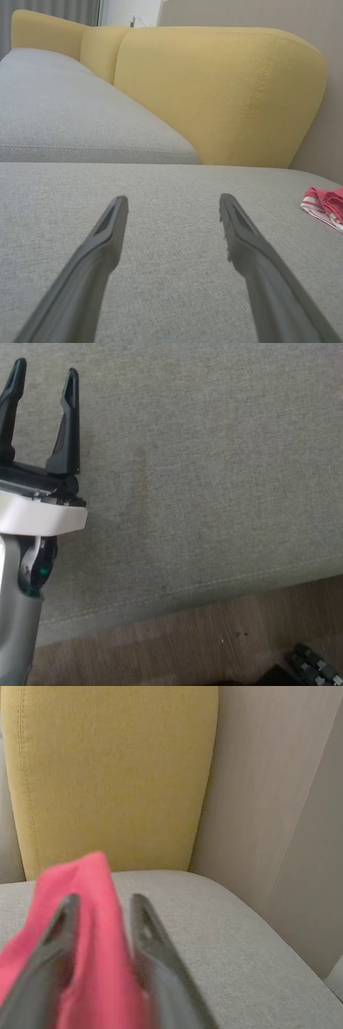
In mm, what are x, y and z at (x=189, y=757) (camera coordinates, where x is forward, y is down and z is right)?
(467, -147, 24)

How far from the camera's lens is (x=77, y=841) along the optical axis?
452 millimetres

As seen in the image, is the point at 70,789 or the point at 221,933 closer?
the point at 221,933

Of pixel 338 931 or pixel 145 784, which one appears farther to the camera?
pixel 338 931

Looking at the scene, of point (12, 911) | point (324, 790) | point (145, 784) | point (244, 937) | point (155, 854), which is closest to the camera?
point (12, 911)

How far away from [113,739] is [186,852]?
0.799 feet

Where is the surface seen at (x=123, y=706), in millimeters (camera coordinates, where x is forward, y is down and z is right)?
(388, -193, -62)

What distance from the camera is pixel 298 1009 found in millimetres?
263

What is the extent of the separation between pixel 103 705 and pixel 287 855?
0.970ft

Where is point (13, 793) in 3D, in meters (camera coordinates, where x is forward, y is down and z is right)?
(0.410, -0.098, -0.231)

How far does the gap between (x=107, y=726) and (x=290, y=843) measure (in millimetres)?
272

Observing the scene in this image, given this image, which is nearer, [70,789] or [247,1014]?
[247,1014]

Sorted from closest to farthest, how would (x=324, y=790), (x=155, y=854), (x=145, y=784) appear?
(x=324, y=790) < (x=145, y=784) < (x=155, y=854)

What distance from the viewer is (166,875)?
0.437 meters

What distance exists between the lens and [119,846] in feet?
1.605

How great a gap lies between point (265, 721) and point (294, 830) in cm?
13.9

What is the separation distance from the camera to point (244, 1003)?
25.3cm

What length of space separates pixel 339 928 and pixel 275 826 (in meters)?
0.237

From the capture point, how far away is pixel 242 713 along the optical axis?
1.433 ft

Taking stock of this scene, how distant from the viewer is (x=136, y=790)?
450mm

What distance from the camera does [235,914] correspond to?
37.3 centimetres

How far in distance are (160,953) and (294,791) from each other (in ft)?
1.139

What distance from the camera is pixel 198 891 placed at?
0.403 metres
